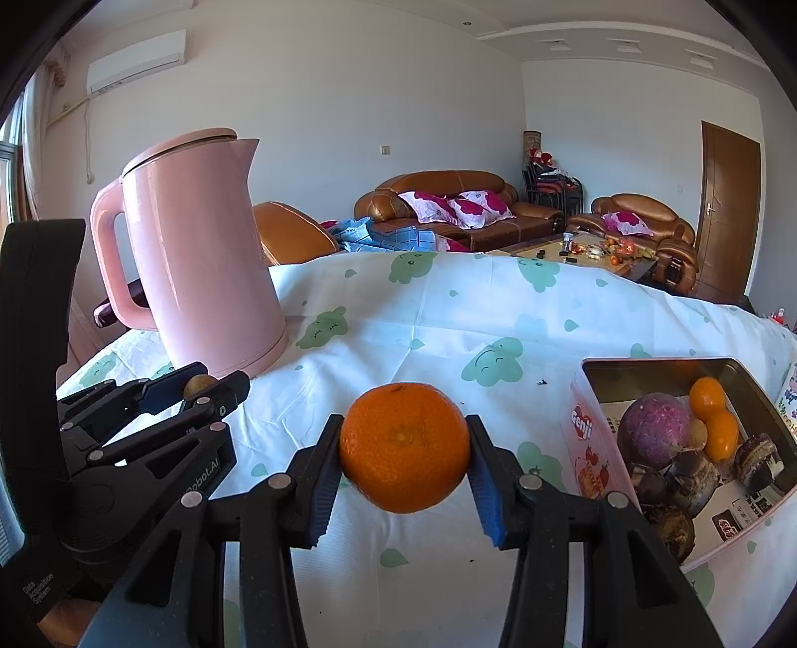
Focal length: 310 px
is the large orange at (405, 439) thinner than 6 centimetres across
True or false? -> true
Which lies at a shorter distance from the camera: the large orange at (405, 439) or the purple round fruit? Answer in a sentence. -> In the depth comparison of the large orange at (405, 439) and the purple round fruit, the closer one is the large orange.
What's the distance between the large orange at (405, 439) and the purple round fruit at (654, 428)? A rough figure will do. Answer in a sentence. -> In the real scene, the large orange at (405, 439) and the purple round fruit at (654, 428) are separated by 15 centimetres, point to point.
